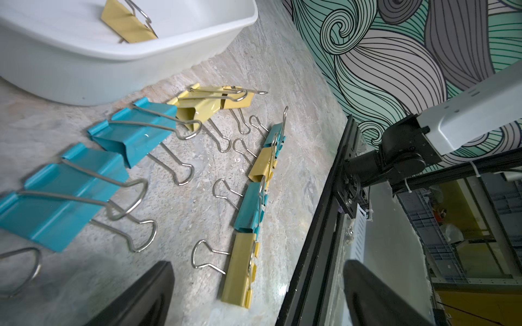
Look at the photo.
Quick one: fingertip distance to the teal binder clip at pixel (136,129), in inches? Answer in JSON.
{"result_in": 4.4}
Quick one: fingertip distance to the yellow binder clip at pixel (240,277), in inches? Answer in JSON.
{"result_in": 2.3}
